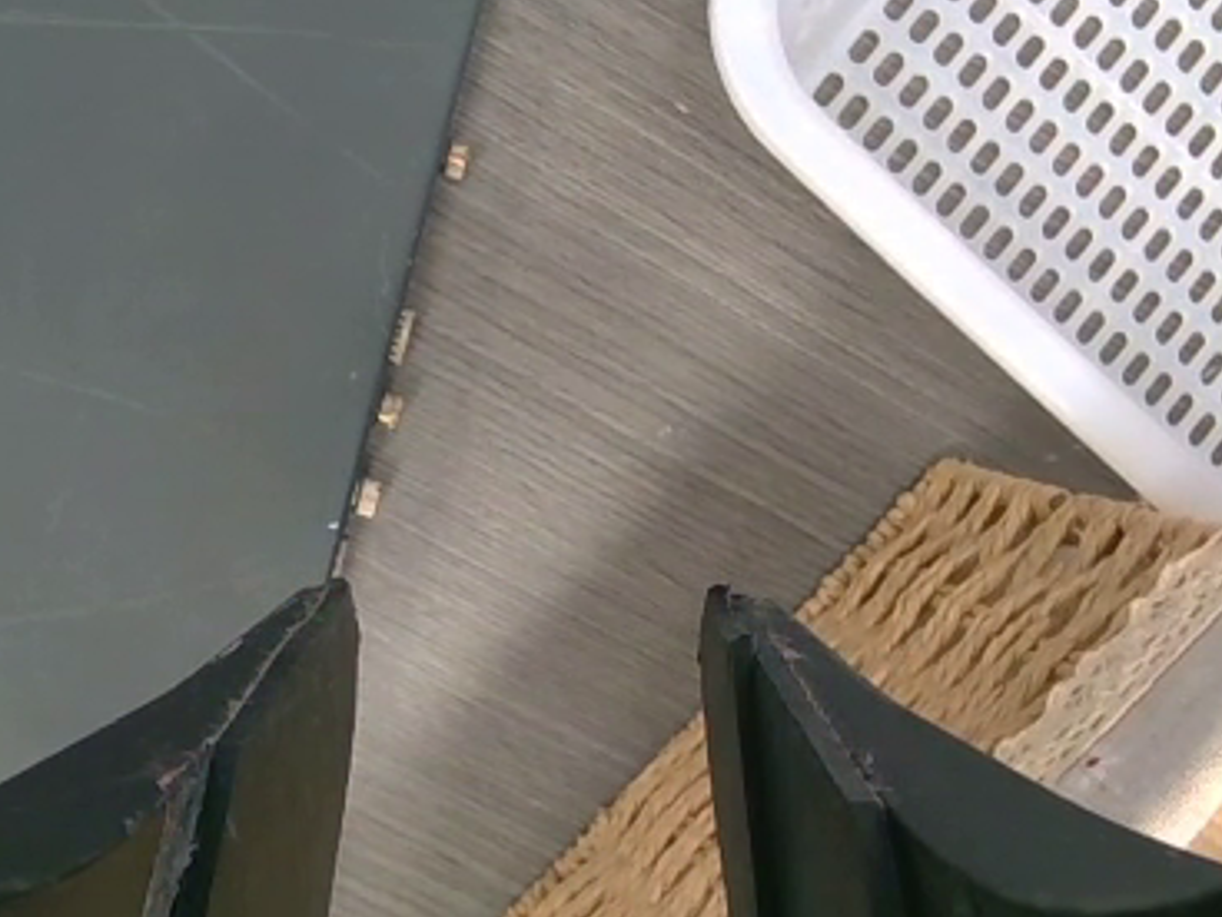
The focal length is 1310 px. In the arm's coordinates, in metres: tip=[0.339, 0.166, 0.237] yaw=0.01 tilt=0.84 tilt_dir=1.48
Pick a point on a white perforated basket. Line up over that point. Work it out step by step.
White perforated basket: pixel (1170, 1)
Where the gripper would land: (459, 499)
Offset right in the image ≈ 0.206 m
Offset up in the image ≈ 0.146 m
Image right, in the arm's axes = (cos(yaw), sin(yaw)) = (cos(0.01), sin(0.01)) = (1.000, 0.010)
Image up, in the arm's axes = (-sin(yaw), cos(yaw)) = (-0.010, 1.000)
Move = offset right × image right + offset up × image up = 0.206 × (1.000, 0.010) + 0.146 × (-0.010, 1.000) = (0.205, 0.148) m
Target = tip + move = (0.339, 0.166) + (0.205, 0.148) = (0.544, 0.314) m
Distance to move = √(0.205² + 0.148²) = 0.253 m
Lined up already (within 0.02 m)? 0.253 ≥ 0.02, so no
